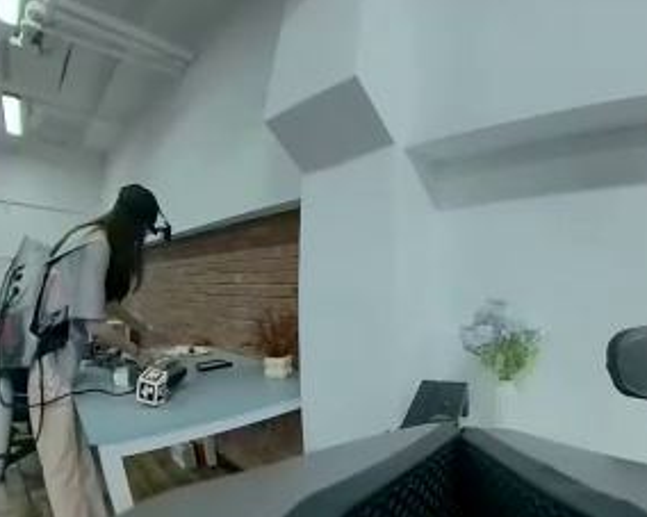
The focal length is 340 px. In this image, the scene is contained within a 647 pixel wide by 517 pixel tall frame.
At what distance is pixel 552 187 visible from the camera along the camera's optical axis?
2.294 ft

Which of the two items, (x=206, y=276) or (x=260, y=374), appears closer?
(x=260, y=374)

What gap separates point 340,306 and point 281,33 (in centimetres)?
93.6

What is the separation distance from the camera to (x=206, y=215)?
190.7 cm

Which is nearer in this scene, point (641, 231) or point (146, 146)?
point (641, 231)

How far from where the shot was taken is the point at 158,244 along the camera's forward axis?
9.679ft

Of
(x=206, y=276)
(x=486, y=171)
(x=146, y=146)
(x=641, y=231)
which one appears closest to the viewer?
(x=641, y=231)

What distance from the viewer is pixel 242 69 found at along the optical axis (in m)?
1.82

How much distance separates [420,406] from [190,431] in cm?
63.5

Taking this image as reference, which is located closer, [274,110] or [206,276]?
[274,110]

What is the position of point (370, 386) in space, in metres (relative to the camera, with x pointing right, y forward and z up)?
(0.108, 0.881, -0.335)

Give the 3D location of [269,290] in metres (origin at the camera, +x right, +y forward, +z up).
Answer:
(-0.243, 1.637, -0.143)

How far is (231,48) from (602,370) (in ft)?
7.95

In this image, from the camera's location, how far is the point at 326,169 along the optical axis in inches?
42.40

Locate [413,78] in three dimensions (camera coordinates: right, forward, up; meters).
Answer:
(0.218, 0.863, 0.500)

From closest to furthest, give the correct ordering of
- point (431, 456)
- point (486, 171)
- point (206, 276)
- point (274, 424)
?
point (431, 456)
point (486, 171)
point (274, 424)
point (206, 276)

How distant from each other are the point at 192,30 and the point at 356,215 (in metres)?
2.55

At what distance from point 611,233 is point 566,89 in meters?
0.35

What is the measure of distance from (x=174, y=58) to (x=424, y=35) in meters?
2.41

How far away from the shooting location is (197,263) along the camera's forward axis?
7.537 ft

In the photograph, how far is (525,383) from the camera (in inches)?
28.70

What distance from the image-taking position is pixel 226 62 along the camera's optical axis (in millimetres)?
2018

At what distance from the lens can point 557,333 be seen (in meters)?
0.68
